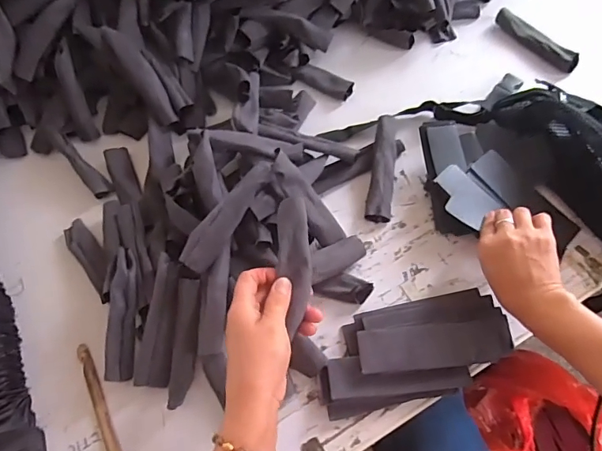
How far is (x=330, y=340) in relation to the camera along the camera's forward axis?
0.530 metres

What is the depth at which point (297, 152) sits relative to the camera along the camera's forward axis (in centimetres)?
58.9

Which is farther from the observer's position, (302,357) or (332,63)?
(332,63)

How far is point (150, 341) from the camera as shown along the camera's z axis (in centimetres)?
51.5

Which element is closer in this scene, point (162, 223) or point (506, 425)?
point (162, 223)

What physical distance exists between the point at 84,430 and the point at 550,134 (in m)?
0.667

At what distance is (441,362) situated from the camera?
0.473 m

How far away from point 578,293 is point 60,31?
30.95 inches

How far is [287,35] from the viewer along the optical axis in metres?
0.714

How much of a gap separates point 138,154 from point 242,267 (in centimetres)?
28.5

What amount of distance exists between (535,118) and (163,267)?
516 millimetres

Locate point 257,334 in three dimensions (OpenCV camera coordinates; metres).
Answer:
(-0.038, 0.094, 0.389)

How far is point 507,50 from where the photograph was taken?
708mm

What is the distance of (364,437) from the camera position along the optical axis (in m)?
0.480

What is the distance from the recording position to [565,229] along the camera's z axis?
0.556 metres

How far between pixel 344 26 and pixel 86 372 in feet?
2.113

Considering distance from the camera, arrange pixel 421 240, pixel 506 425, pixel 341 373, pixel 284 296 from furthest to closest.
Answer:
pixel 506 425 > pixel 421 240 > pixel 341 373 > pixel 284 296

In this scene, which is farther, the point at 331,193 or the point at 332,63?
the point at 332,63

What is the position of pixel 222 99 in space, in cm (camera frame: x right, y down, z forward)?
(-12.7, -20.3, 72.5)

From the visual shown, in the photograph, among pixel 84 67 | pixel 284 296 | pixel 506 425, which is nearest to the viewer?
pixel 284 296

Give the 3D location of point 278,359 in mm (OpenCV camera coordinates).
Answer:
(-19, 115, 385)

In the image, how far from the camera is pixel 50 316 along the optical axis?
0.571 m

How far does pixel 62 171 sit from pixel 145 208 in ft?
0.560
